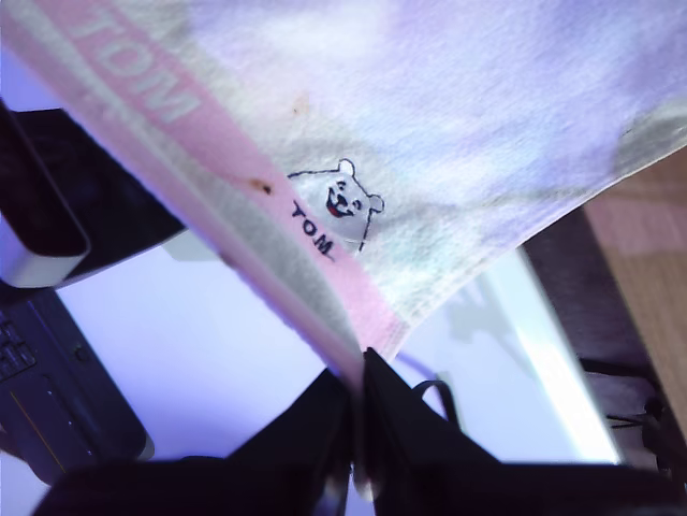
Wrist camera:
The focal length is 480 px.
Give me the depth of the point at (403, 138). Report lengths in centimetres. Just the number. 20.9
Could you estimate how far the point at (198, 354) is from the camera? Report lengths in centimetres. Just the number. 30.4
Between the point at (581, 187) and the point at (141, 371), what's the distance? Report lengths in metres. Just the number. 0.294
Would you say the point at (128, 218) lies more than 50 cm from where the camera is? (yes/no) no
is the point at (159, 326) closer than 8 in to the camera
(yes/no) no
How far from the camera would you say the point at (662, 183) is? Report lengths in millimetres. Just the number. 191
